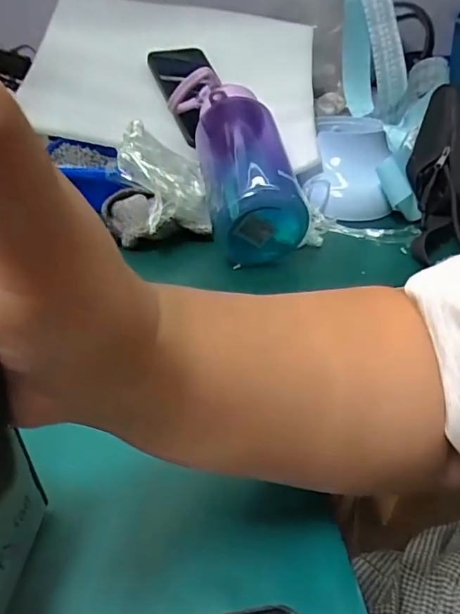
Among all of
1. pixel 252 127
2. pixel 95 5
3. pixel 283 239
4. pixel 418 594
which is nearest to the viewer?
pixel 418 594

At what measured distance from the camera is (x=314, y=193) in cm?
56.1

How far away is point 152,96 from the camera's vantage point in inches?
25.85

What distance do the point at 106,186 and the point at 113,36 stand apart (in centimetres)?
28.3

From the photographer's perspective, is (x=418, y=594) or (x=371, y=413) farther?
(x=418, y=594)

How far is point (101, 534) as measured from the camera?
26.2cm

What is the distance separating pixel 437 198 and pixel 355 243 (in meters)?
0.10

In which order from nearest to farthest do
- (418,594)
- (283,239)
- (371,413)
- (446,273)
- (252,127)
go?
(371,413) < (446,273) < (418,594) < (283,239) < (252,127)

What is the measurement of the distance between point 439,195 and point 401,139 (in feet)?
0.48

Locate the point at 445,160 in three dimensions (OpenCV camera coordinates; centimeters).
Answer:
(22.2, -15.0, 50.7)

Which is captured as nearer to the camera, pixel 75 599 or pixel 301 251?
pixel 75 599

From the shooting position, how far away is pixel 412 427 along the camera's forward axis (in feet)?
0.76

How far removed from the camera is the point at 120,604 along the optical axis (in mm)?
238

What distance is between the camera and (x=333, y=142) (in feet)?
1.79

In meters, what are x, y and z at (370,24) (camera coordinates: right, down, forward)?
(0.204, -0.410, 0.715)

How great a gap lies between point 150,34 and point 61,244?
0.71 m

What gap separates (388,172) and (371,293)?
12.08 inches

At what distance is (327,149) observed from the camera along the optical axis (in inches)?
21.34

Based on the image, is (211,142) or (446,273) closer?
(446,273)

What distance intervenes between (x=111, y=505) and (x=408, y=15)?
0.91 meters

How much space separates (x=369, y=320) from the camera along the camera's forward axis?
24.7cm

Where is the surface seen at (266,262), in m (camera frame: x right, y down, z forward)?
(0.036, -0.043, 0.476)

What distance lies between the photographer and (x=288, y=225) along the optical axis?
1.473 ft
